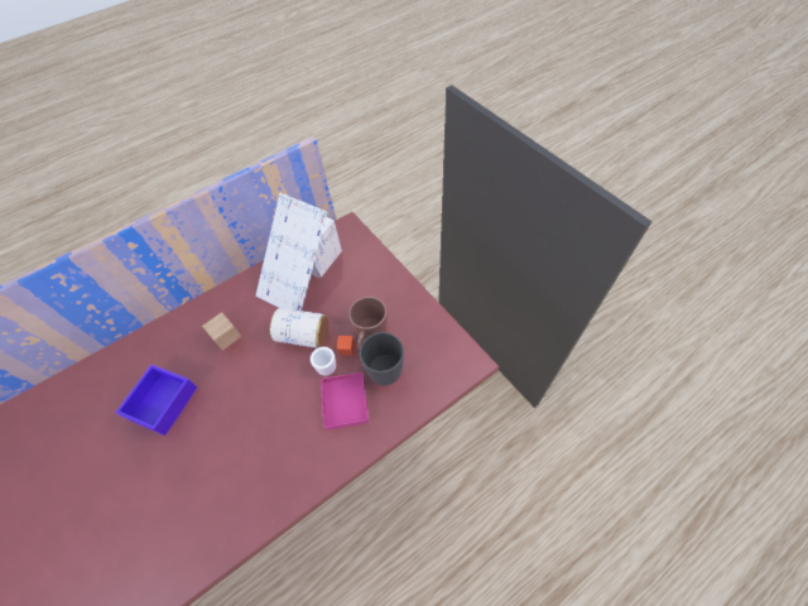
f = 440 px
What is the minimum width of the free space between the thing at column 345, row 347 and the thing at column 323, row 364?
0.013 m
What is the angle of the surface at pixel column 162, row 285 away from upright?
0 deg
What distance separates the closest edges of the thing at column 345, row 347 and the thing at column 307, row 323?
0.034 m
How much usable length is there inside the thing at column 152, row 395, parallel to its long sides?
0.101 m
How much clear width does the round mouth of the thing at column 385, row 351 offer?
0.082 m
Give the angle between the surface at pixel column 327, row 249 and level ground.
90 deg
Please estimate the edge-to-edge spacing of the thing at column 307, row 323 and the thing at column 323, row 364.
0.010 m
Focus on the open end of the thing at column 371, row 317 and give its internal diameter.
0.074 m
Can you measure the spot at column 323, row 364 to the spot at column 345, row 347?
0.061 m
